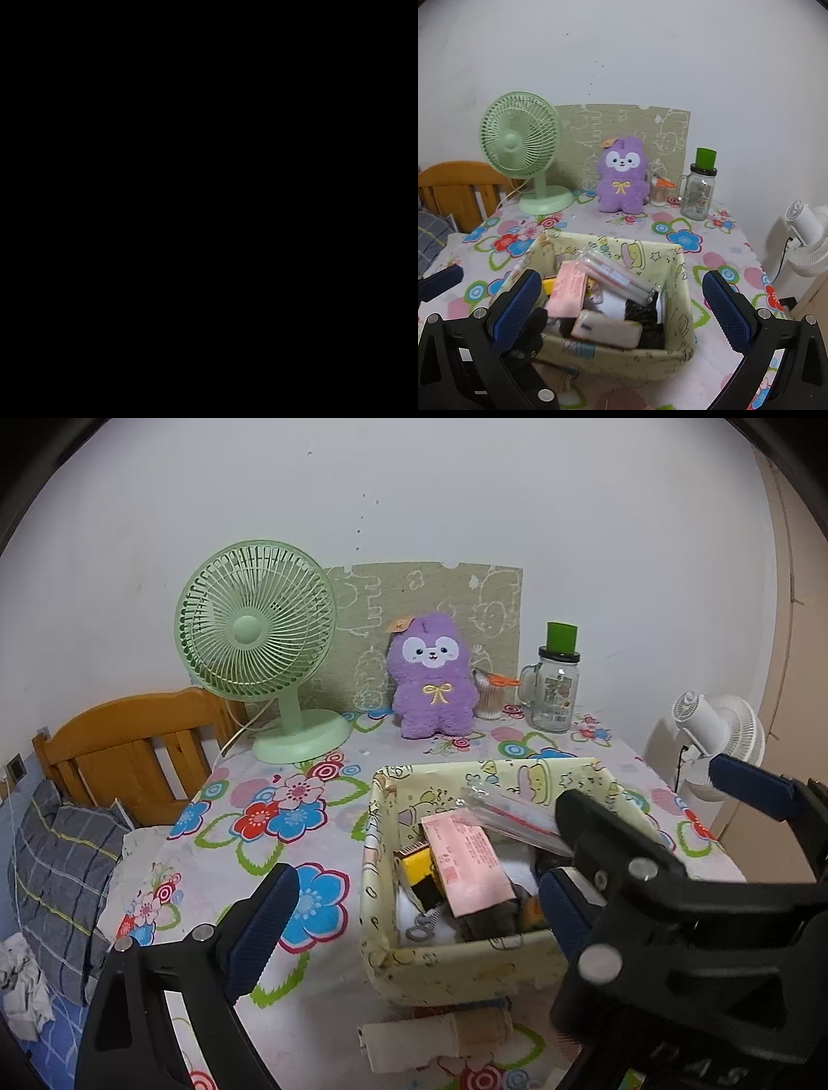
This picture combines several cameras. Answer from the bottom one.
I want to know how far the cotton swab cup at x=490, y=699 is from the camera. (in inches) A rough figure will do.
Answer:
21 in
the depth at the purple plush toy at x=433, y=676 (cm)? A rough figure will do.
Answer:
47 cm
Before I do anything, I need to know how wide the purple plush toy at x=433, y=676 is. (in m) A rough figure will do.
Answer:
0.13 m
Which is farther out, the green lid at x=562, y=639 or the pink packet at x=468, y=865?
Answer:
The green lid
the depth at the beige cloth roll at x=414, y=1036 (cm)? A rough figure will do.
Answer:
15 cm
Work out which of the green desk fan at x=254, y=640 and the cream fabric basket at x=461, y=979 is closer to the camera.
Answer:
The cream fabric basket
